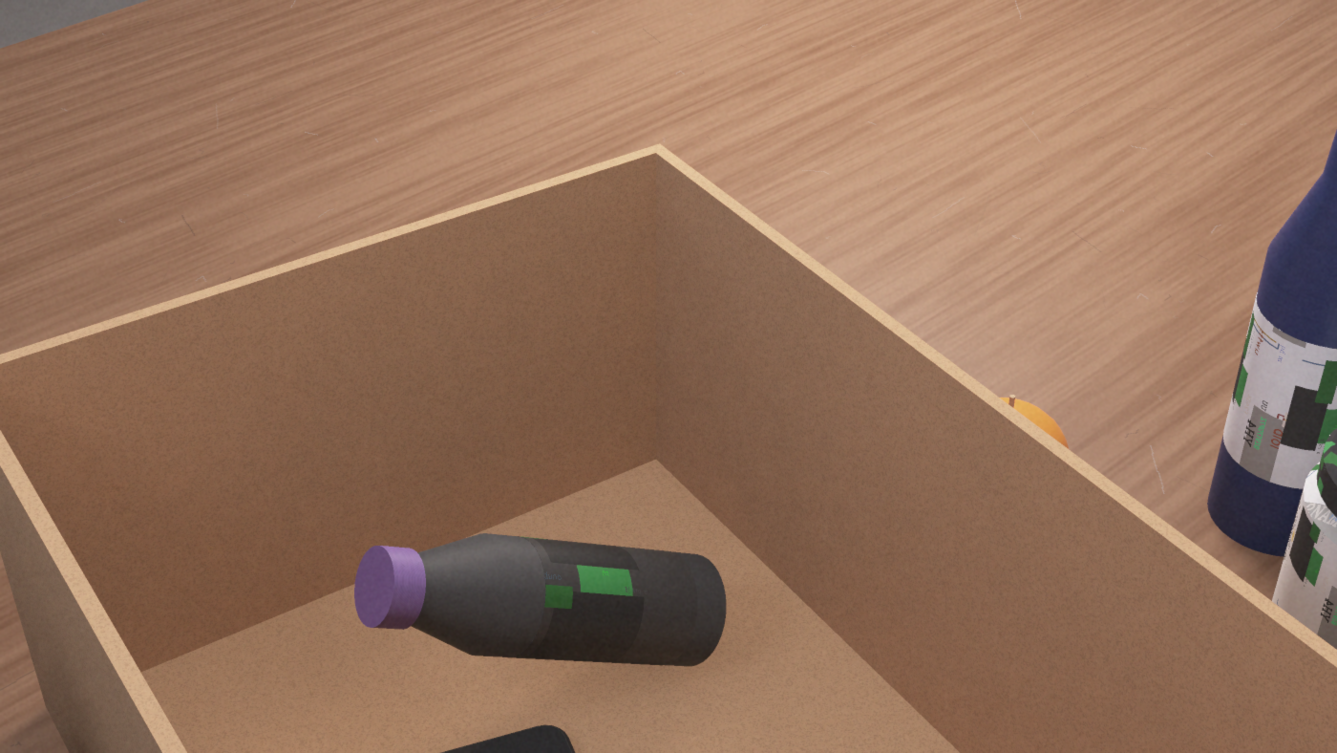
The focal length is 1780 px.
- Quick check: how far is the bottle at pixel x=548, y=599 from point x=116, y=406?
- approximately 177mm
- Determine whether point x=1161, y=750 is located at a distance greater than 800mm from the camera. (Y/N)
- N
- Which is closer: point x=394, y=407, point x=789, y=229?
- point x=394, y=407
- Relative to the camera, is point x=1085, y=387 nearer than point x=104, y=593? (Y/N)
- N
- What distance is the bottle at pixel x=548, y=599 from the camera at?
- approximately 670mm
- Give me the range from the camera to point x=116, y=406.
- approximately 667mm
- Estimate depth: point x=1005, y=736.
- approximately 674mm
